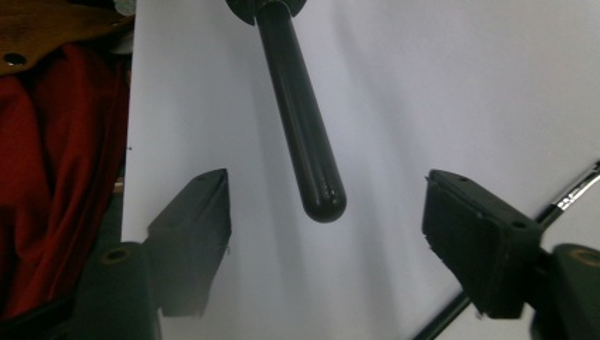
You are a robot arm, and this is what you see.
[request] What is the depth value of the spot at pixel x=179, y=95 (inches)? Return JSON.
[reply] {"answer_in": 7.2}
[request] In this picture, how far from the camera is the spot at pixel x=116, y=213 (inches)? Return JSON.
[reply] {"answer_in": 9.3}
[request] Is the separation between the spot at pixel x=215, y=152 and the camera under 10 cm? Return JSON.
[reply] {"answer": false}
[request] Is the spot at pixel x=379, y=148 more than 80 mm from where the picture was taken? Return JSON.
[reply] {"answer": true}
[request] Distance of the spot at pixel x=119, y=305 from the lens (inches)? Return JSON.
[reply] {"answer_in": 2.0}
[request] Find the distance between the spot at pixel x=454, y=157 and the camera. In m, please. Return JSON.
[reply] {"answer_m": 0.159}
